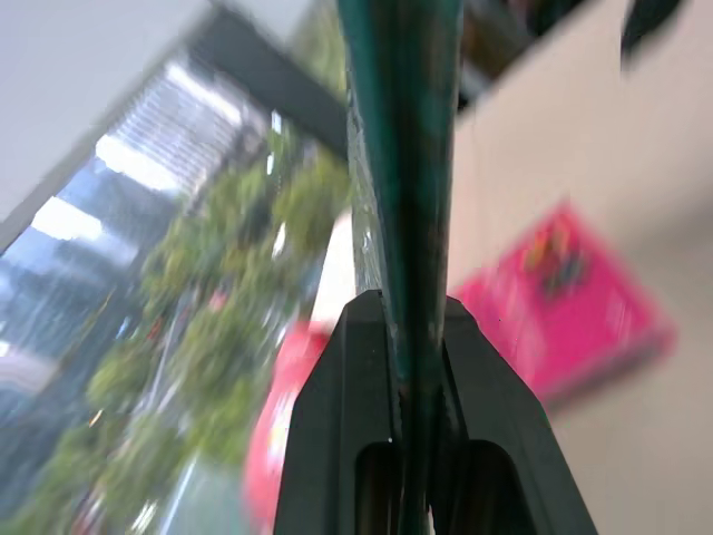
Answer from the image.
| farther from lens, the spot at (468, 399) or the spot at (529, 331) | the spot at (529, 331) |
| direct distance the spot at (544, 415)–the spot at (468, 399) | 0.01 metres |
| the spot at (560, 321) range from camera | 0.31 metres |
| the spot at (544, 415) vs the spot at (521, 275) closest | the spot at (544, 415) |
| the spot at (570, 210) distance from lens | 0.38 metres |
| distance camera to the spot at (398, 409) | 0.06 metres |
